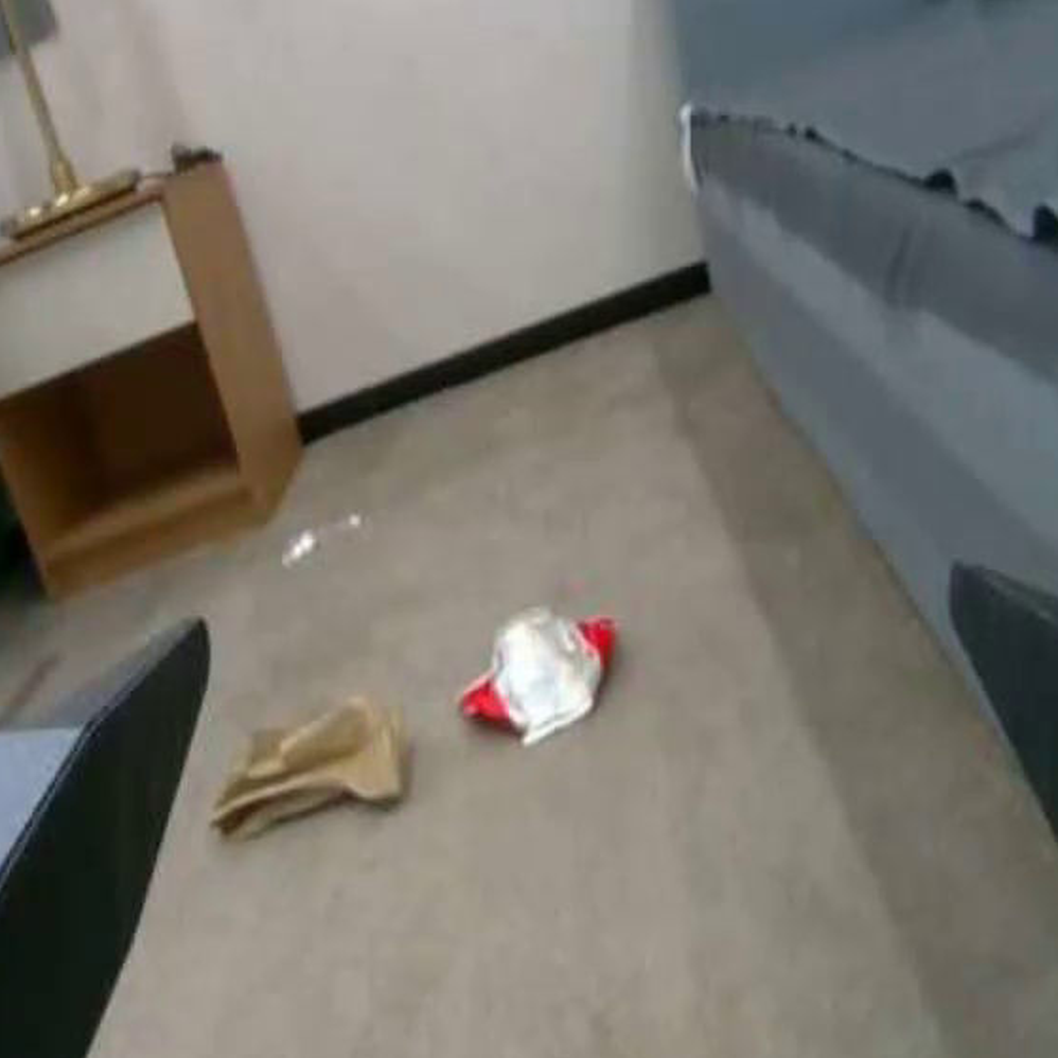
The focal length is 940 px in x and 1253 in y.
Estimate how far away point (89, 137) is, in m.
1.69
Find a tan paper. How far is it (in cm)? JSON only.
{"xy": [315, 765], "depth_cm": 84.5}
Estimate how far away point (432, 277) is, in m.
1.76
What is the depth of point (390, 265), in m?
1.75
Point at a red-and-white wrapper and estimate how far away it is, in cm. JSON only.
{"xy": [538, 678], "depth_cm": 85.4}
